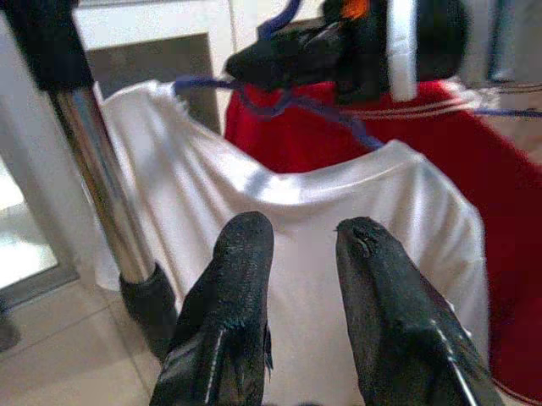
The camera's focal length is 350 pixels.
pixel (358, 201) minus pixel (371, 249) depth (inches): 7.9
depth to pixel (236, 41) (inches): 30.4
pixel (345, 55) or pixel (334, 197) farther away: pixel (334, 197)
which nearer pixel (417, 32) or pixel (80, 256): pixel (417, 32)
